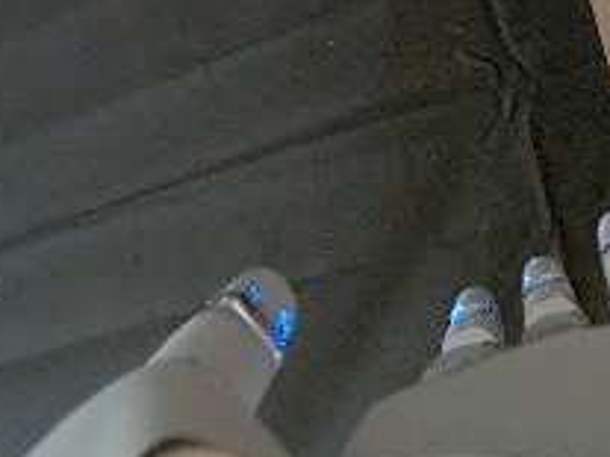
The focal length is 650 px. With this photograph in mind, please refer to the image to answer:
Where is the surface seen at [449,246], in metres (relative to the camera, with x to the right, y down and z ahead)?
(0.120, 0.013, 0.524)

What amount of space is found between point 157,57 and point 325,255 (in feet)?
0.733

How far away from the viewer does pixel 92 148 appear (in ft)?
2.056

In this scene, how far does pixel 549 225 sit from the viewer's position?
0.505 m

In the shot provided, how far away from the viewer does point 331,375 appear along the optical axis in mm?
539

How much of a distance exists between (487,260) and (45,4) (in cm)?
45.7

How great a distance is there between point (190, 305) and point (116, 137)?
0.501ft

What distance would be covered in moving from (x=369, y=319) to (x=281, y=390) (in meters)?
0.085

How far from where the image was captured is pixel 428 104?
1.761 ft

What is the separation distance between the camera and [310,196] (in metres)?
0.559

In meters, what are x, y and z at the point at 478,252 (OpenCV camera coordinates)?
(0.143, 0.018, 0.518)

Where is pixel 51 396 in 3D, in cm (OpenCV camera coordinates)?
(-19.4, 12.2, 61.4)

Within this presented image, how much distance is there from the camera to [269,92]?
22.71 inches

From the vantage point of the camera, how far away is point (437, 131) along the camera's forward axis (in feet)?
1.750

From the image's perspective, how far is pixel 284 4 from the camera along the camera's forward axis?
0.579m

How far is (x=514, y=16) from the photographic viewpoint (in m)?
0.523
